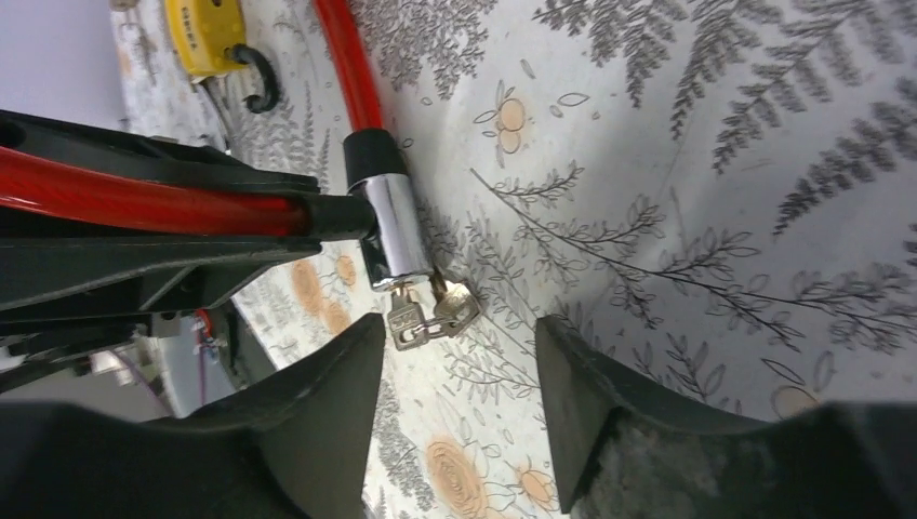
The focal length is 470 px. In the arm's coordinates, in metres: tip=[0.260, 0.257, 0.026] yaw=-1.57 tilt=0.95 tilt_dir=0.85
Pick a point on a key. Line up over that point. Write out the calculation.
Key: pixel (456, 310)
Spot straight below the gripper: (506, 303)
Gap right in the image: about -0.020 m
Gap up in the image: about -0.007 m
Image right, in the arm's axes = (cos(yaw), sin(yaw)) = (cos(-1.57), sin(-1.57)) = (0.001, -1.000)
Image up, in the arm's axes = (-sin(yaw), cos(yaw)) = (1.000, 0.001)
Move = gap right * image right + gap up * image up = -0.020 * (0.001, -1.000) + (-0.007) * (1.000, 0.001) = (-0.007, 0.020) m
New position = tip + move = (0.260, 0.257) + (-0.007, 0.020) = (0.253, 0.277) m
Distance to move = sqrt((-0.007)^2 + 0.020^2) = 0.021 m
Lined up to begin with (within 0.02 m)? 0.021 >= 0.02, so no
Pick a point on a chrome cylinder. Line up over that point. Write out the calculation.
Chrome cylinder: pixel (396, 256)
Spot straight below the gripper: (506, 303)
Gap right in the image: about -0.034 m
Gap up in the image: about 0.014 m
Image right, in the arm's axes = (cos(yaw), sin(yaw)) = (cos(-1.57), sin(-1.57)) = (0.001, -1.000)
Image up, in the arm's axes = (-sin(yaw), cos(yaw)) = (1.000, 0.001)
Move = gap right * image right + gap up * image up = -0.034 * (0.001, -1.000) + 0.014 * (1.000, 0.001) = (0.014, 0.034) m
New position = tip + move = (0.260, 0.257) + (0.014, 0.034) = (0.274, 0.291) m
Distance to move = sqrt(0.014^2 + 0.034^2) = 0.037 m
Lined up to begin with (within 0.02 m)? 0.037 >= 0.02, so no
